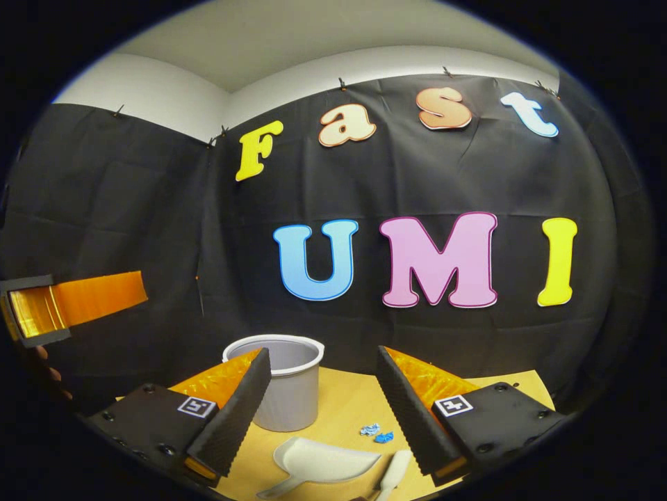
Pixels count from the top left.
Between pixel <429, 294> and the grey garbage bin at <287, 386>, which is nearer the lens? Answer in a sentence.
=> Measured from the camera, the closer of the grey garbage bin at <287, 386> and pixel <429, 294> is the grey garbage bin at <287, 386>.
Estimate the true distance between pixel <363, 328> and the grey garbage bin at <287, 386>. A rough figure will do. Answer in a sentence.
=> distance from pixel <363, 328> to the grey garbage bin at <287, 386> is roughly 354 mm
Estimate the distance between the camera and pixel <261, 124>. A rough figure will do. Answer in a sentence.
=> Pixel <261, 124> lies at roughly 801 mm from the camera.
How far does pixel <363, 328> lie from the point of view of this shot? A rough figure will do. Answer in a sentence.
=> Relative to the camera, pixel <363, 328> sits at a depth of 644 mm.
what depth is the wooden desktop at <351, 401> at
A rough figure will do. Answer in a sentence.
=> The wooden desktop at <351, 401> has a depth from the camera of 499 mm.
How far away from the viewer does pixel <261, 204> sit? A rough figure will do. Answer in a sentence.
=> The z-distance from the camera to pixel <261, 204> is 785 mm.
